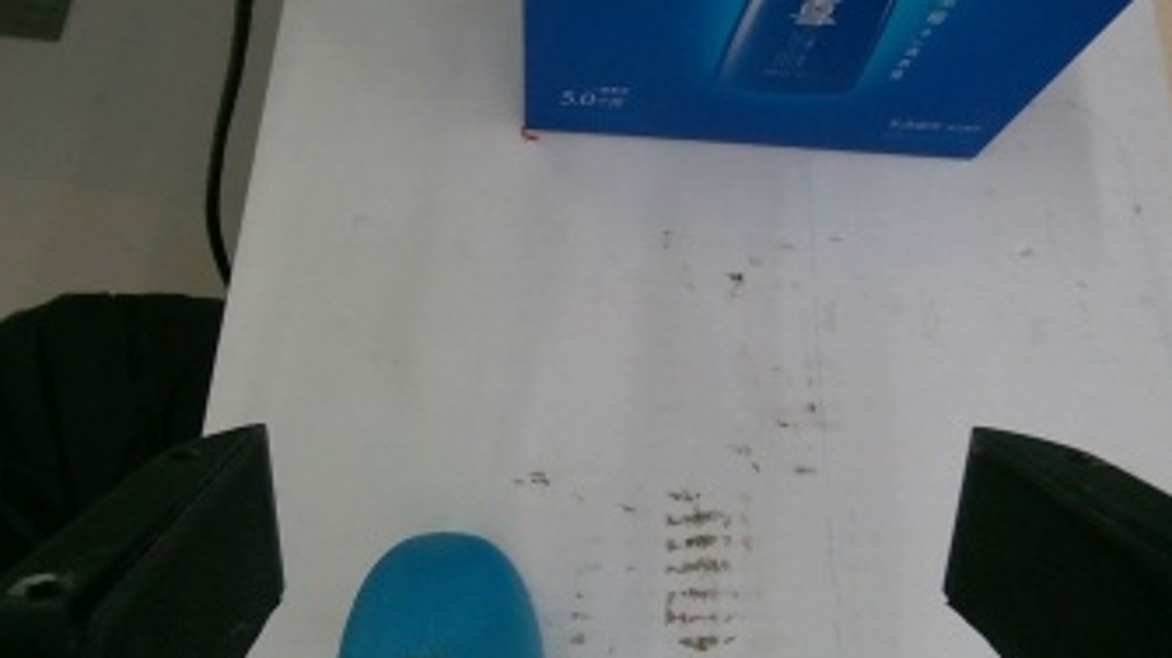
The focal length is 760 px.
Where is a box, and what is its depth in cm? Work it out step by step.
Pixel: (834, 68)
Edge pixels: (526, 77), (1054, 77)
Size in the image = 1054 − 526 = 528 px
True size ≈ 24.3 cm
Depth = focal length × true size ÷ size in the image = 760 × 24.3 ÷ 528 = 35.0 cm
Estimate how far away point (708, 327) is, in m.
0.380
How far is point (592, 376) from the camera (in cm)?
37.3
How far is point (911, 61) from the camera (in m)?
0.339
